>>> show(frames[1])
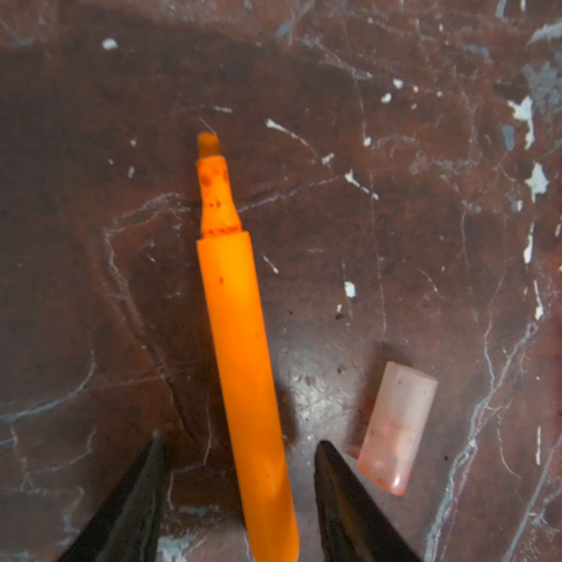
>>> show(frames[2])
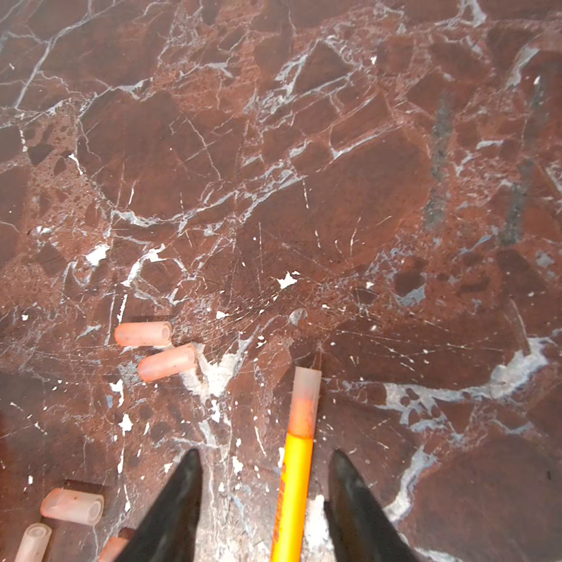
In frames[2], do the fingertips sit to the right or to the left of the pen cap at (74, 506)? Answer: Right.
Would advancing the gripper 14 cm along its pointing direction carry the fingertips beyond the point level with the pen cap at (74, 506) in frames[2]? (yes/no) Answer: Yes.
